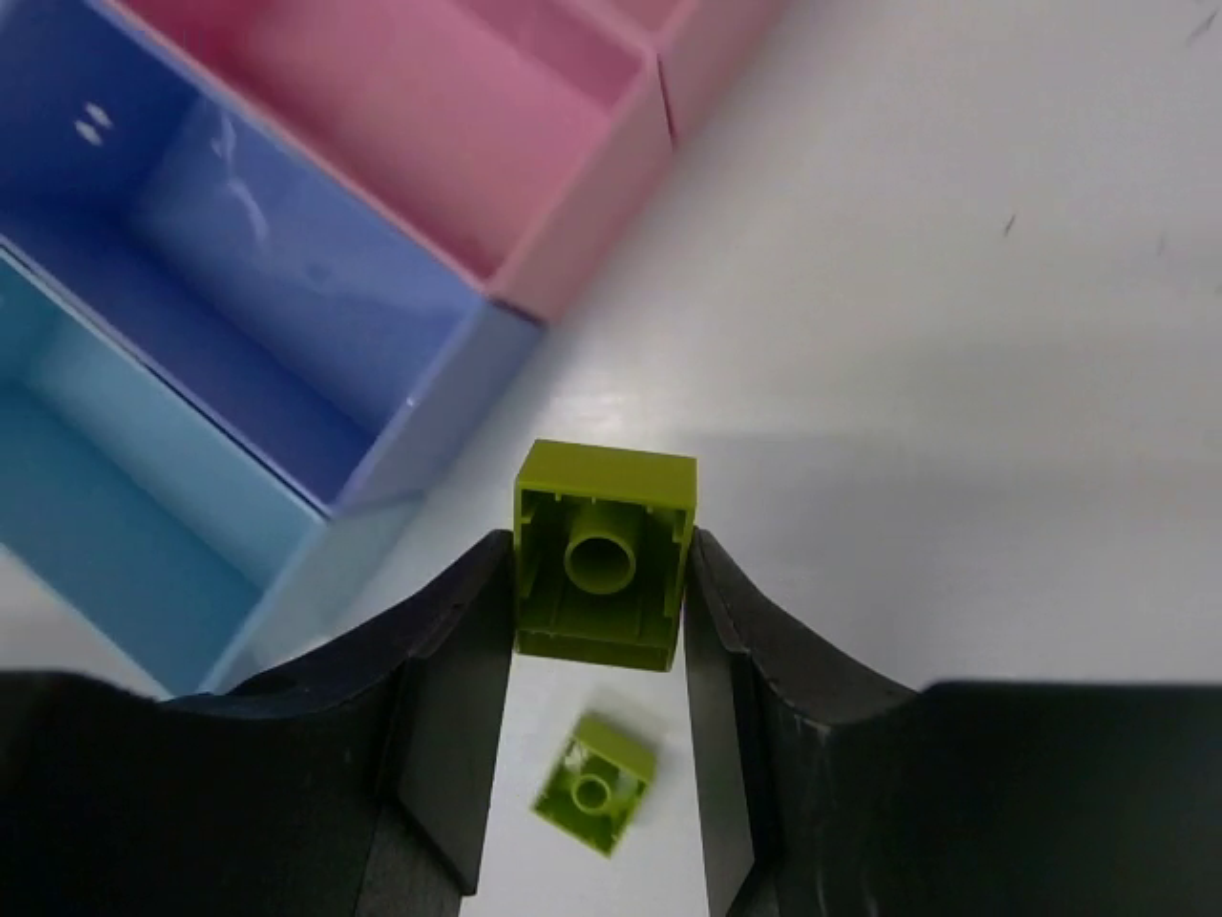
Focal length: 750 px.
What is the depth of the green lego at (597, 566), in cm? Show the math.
True span ≈ 4.1 cm
Edge pixels: (587, 661), (611, 450)
Apparent span = √((611 - 587)² + (661 - 450)²) = 212 px
Depth = focal length × true span / apparent span = 750 × 4.1 / 212 = 14.5 cm
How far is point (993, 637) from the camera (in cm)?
24.8
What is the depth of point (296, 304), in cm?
27.5
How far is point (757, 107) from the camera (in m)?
0.251
